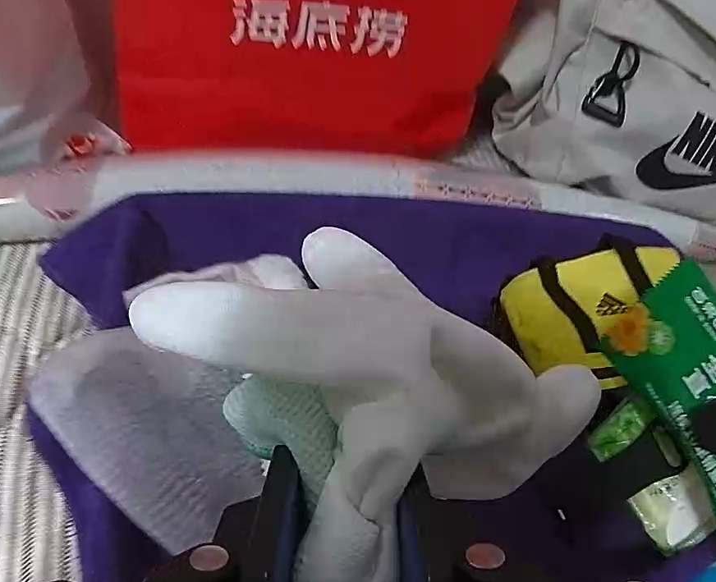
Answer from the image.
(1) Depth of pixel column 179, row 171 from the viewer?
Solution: 0.230 m
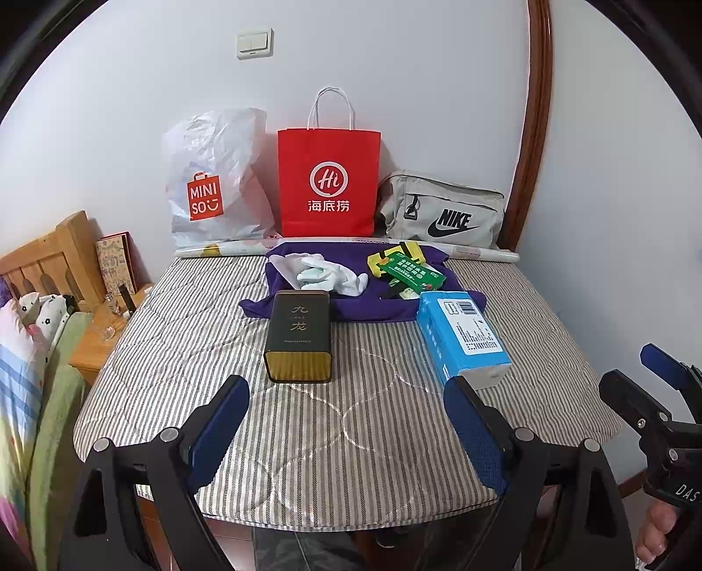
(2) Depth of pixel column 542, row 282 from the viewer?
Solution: 0.670 m
